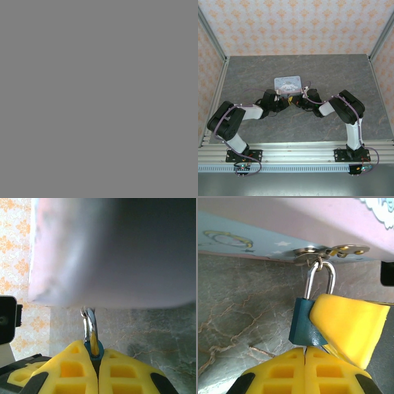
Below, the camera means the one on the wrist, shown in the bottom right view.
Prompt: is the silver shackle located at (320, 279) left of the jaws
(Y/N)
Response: N

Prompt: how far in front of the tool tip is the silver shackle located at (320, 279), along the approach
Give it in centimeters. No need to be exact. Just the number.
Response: 8

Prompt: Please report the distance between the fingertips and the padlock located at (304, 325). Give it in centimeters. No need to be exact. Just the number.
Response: 2

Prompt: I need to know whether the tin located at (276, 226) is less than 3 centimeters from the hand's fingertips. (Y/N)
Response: N

